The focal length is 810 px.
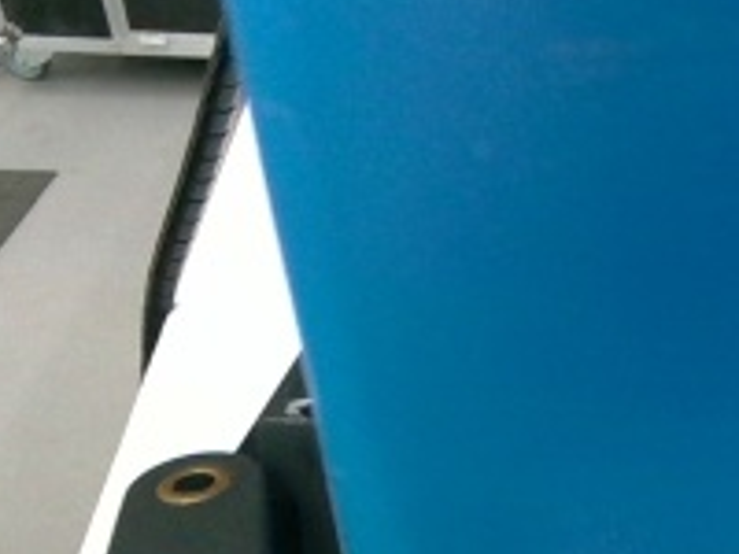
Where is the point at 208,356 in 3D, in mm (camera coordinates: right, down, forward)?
(-61, 31, 332)

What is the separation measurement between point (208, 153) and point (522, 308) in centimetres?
42.7

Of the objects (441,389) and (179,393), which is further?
(179,393)

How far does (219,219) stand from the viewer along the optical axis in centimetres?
41.1

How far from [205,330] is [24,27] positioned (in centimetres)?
194.7

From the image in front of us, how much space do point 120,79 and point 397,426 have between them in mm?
2243

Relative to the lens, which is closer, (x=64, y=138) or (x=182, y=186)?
(x=182, y=186)

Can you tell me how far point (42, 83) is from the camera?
2.15 metres

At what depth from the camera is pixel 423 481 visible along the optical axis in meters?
0.05

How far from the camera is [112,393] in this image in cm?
128.1

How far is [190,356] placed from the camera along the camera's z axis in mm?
333

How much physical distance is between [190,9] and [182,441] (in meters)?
1.80

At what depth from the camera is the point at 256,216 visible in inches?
16.18

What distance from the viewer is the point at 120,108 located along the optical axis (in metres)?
2.03

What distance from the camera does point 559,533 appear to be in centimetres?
5.1

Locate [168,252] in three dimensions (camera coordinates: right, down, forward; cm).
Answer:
(-9.0, -1.1, 39.7)

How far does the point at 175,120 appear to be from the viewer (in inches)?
77.76

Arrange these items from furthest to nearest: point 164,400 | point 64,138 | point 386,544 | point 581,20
point 64,138, point 164,400, point 386,544, point 581,20

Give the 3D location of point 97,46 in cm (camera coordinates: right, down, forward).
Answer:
(-61.6, -53.8, 203.6)

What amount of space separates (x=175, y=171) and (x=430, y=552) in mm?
1788

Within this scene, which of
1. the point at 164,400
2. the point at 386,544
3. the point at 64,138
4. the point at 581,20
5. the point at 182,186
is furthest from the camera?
the point at 64,138

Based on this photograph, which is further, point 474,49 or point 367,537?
point 367,537
